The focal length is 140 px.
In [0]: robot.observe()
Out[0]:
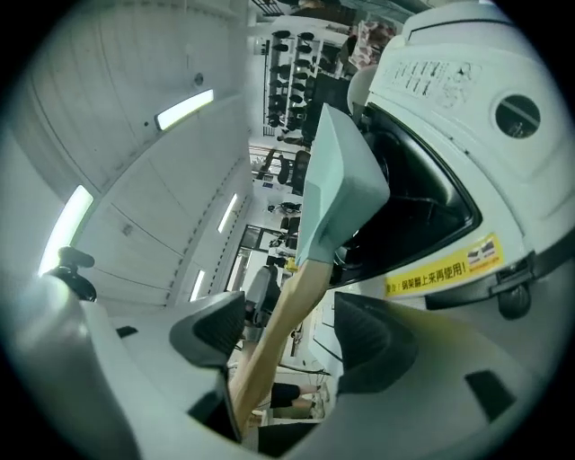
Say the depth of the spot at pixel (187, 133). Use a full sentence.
The camera sees the spot at pixel (187, 133) at a depth of 1.61 m.
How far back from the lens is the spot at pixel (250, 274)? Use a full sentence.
The distance between the lens and the spot at pixel (250, 274) is 4.16 m.
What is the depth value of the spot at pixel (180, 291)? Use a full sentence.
The spot at pixel (180, 291) sits 1.99 m from the camera.
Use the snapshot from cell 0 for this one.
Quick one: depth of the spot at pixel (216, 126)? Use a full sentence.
The spot at pixel (216, 126) is at a depth of 2.21 m.
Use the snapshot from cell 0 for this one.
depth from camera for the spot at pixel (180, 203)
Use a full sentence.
Along the camera's viewing axis, the spot at pixel (180, 203) is 1.96 m out.
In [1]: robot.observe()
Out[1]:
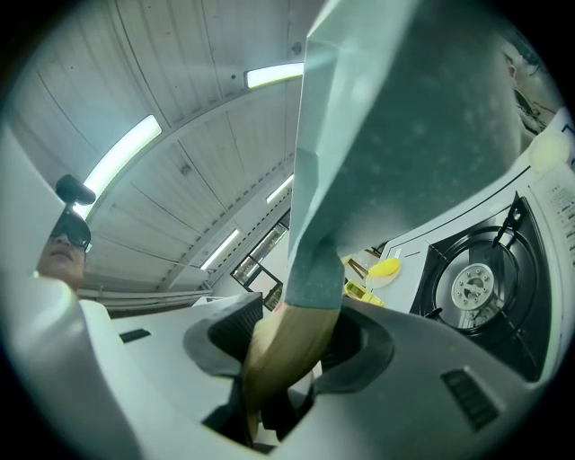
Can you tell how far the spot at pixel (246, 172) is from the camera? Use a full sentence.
Looking through the camera, the spot at pixel (246, 172) is about 2.43 m away.
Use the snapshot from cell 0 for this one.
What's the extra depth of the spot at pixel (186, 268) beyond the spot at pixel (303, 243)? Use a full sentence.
The front-to-back separation from the spot at pixel (303, 243) back to the spot at pixel (186, 268) is 1.98 m.
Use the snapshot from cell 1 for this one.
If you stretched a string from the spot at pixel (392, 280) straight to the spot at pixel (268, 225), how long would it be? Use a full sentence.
The segment joining the spot at pixel (392, 280) and the spot at pixel (268, 225) has a length of 4.37 m.
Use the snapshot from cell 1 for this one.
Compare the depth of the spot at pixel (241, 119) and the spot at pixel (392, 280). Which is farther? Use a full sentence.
In terms of distance to the camera, between the spot at pixel (241, 119) and the spot at pixel (392, 280) the larger belongs to the spot at pixel (241, 119).
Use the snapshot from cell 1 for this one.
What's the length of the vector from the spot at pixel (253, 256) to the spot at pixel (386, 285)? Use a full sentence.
The spot at pixel (253, 256) and the spot at pixel (386, 285) are 4.23 m apart.
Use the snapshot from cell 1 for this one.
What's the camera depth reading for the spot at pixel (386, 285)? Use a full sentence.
The spot at pixel (386, 285) lies at roughly 0.37 m from the camera.
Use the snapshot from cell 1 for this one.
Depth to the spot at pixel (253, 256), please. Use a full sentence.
Seen from the camera, the spot at pixel (253, 256) lies at a depth of 4.29 m.
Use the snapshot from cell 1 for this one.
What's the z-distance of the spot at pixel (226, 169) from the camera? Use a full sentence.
Seen from the camera, the spot at pixel (226, 169) lies at a depth of 2.01 m.
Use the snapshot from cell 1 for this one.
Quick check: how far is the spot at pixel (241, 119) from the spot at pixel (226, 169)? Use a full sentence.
From the spot at pixel (241, 119) to the spot at pixel (226, 169) it is 0.81 m.
